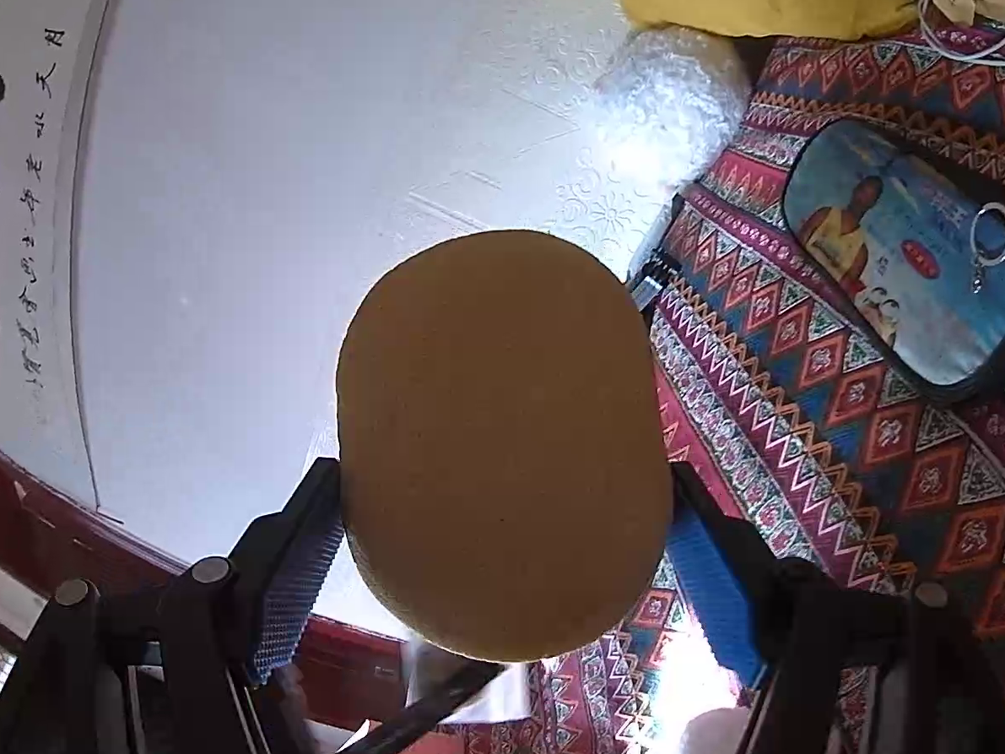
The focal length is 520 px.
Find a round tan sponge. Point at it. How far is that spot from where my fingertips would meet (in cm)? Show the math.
Where the fingertips would meet: pixel (500, 468), depth: about 12.9 cm
Round tan sponge: pixel (505, 442), depth: about 9.6 cm
Forward = object depth - fingertip depth = 9.6 - 12.9 = -3.3 cm
Right of the fingertips: about 0.1 cm
Down from the fingertips: about -1.5 cm
Total distance = sqrt(forward^2 + right^2 + down^2) = sqrt((-3.3)^2 + 0.1^2 + (-1.5)^2) = 3.6 cm
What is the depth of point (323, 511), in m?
0.094
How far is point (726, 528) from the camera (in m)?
0.082
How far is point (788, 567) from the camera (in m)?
0.070
